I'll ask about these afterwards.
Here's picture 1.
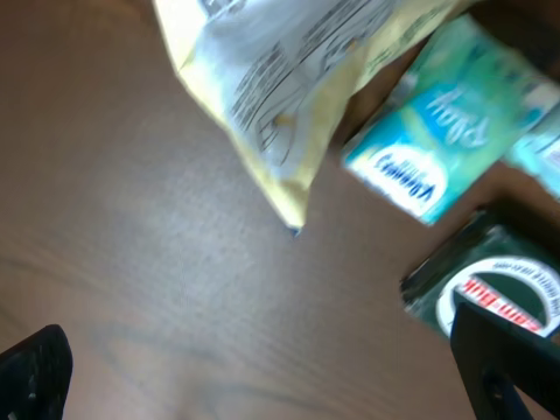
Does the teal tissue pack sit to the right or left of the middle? right
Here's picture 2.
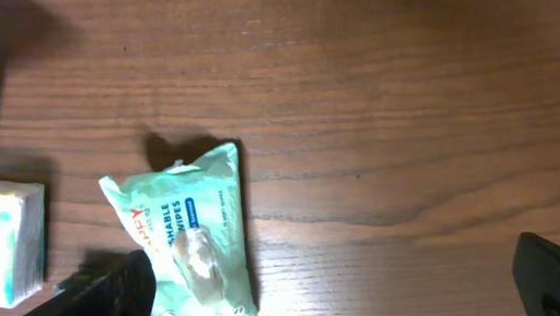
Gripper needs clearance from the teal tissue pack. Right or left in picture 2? right
